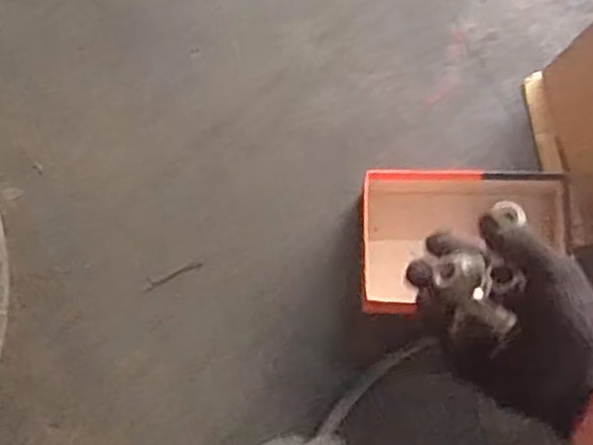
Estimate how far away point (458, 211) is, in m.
0.637
